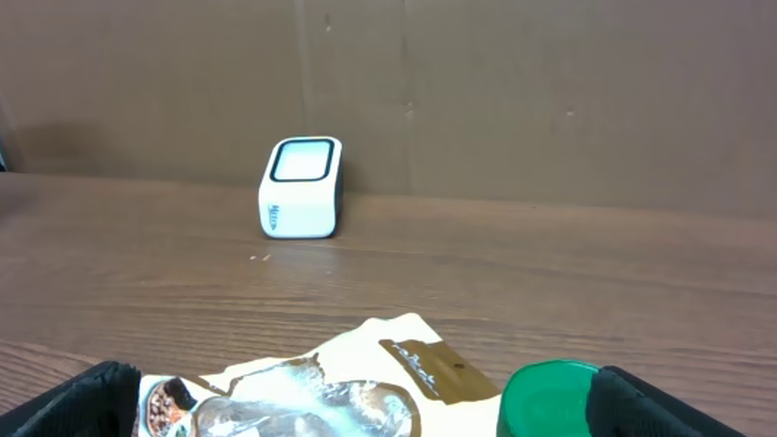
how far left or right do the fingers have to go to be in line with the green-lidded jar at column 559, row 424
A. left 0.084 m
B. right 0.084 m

B

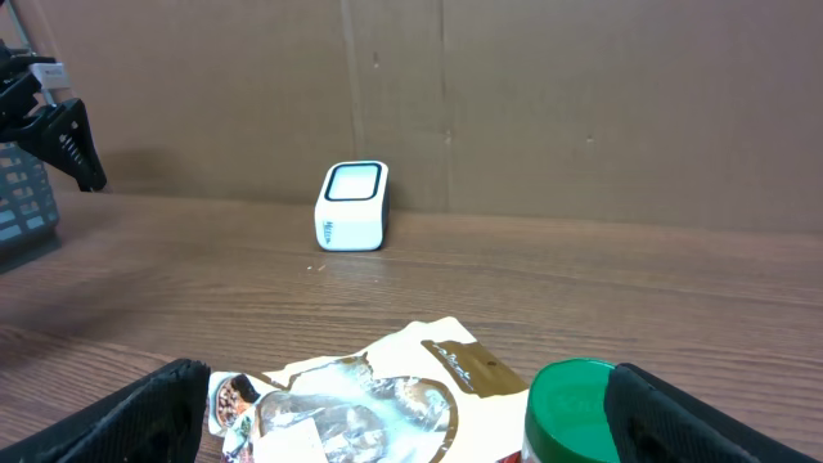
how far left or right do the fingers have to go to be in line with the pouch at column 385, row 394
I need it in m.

left 0.018 m

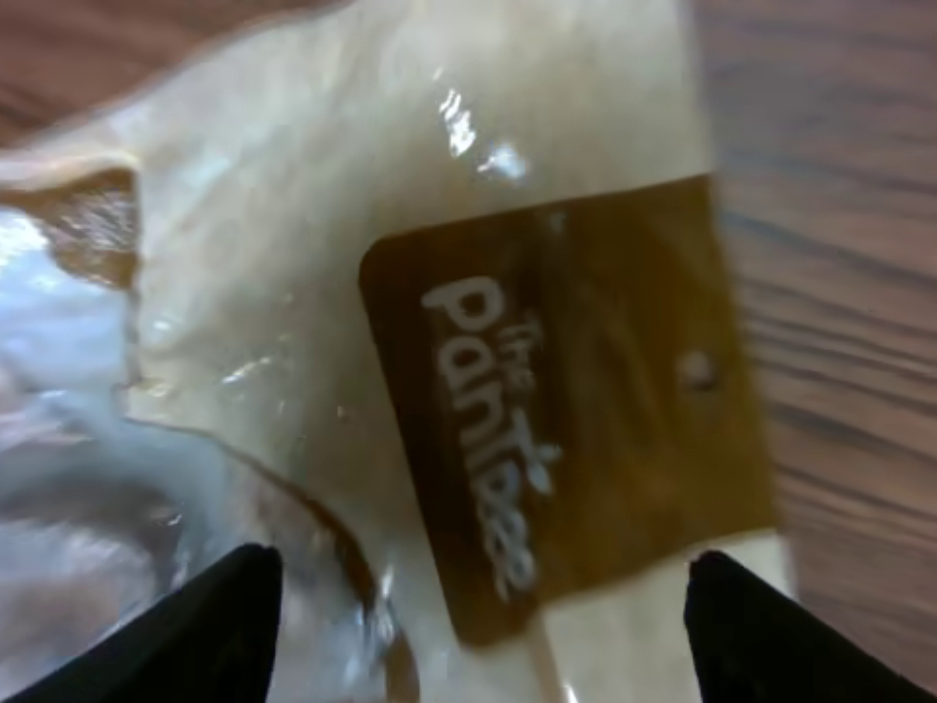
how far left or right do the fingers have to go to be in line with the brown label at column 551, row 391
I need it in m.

right 0.012 m

